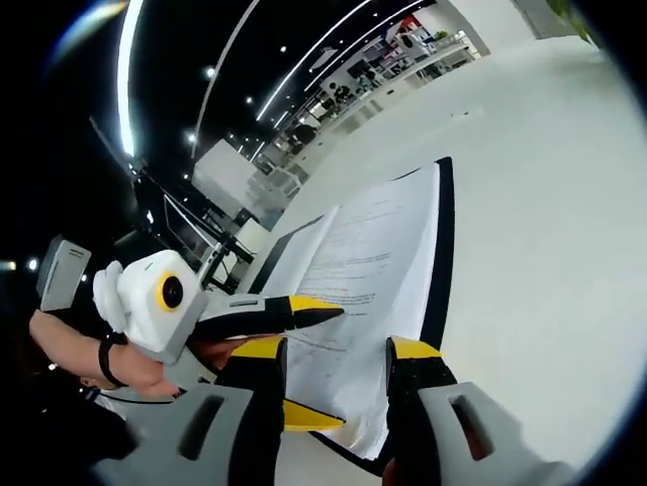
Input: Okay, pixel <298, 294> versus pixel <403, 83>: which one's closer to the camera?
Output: Pixel <298, 294>.
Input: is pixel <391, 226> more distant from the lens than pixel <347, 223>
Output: No.
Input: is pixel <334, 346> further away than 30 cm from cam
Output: No.
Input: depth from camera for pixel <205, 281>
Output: Roughly 60.2 cm.
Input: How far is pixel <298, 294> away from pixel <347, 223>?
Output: Roughly 11.9 cm.
